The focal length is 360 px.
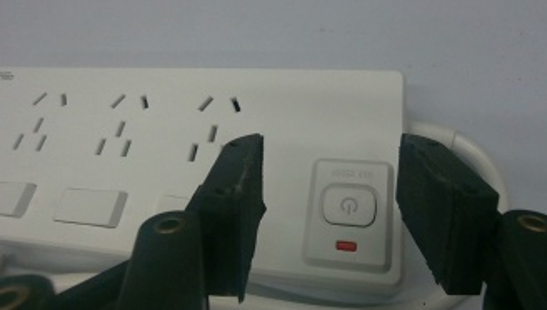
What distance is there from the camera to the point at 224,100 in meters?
0.157

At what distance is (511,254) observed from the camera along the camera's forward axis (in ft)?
0.201

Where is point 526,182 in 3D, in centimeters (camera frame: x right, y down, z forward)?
(10.1, 1.1, 13.8)

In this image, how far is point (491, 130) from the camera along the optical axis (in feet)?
0.490

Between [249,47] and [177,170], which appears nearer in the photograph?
[177,170]

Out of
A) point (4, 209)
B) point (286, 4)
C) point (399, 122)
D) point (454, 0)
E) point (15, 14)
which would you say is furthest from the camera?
point (15, 14)

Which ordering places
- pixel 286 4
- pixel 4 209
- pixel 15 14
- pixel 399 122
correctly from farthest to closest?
pixel 15 14, pixel 286 4, pixel 4 209, pixel 399 122

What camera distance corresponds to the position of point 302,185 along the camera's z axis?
0.437 feet

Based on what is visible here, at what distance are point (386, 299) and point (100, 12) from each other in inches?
9.39

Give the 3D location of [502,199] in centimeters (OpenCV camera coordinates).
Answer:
(8.6, 1.7, 13.0)

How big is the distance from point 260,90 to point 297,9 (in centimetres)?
7.6

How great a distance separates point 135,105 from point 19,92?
0.226 feet

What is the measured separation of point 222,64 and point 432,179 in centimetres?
14.7

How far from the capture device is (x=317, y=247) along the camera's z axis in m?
0.121

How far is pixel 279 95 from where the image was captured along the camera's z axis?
0.152 m

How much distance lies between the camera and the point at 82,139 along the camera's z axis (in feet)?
0.543

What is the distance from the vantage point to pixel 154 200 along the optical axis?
14.4 cm

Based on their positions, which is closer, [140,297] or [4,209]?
[140,297]

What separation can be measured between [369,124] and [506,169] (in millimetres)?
61

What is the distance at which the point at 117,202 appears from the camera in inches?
5.72

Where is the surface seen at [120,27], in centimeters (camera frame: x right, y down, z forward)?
(-9.5, -8.0, 23.0)

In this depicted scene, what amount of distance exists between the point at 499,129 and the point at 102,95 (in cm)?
18.0

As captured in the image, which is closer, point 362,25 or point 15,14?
point 362,25
